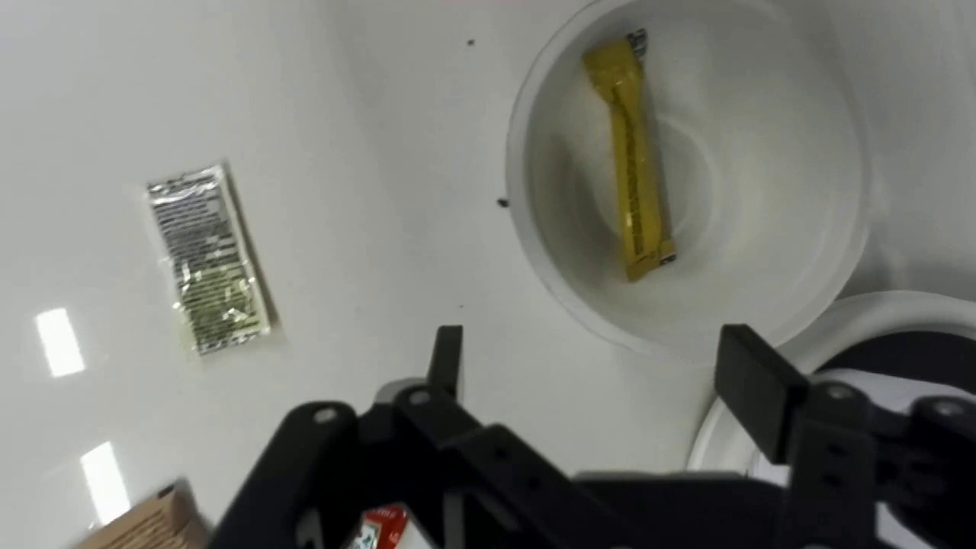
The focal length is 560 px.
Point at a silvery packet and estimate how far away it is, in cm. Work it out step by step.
Position in the image: (210, 260)
Opposite edges: (180, 174), (236, 346)
Span in the image = sqrt((236 - 180)^2 + (346 - 174)^2) = 181 px
Physical span ≈ 7.8 cm
Distance = focal length * physical span / span in the image = 560 * 7.8 / 181 = 24.1 cm
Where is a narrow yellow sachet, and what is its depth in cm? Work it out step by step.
Position in the image: (634, 159)
Opposite edges: (610, 42), (648, 271)
Span in the image = sqrt((648 - 610)^2 + (271 - 42)^2) = 232 px
Physical span ≈ 10.8 cm
Distance = focal length * physical span / span in the image = 560 * 10.8 / 232 = 26.1 cm
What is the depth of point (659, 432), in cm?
28.0
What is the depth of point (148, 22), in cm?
23.9
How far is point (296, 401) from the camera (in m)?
0.253
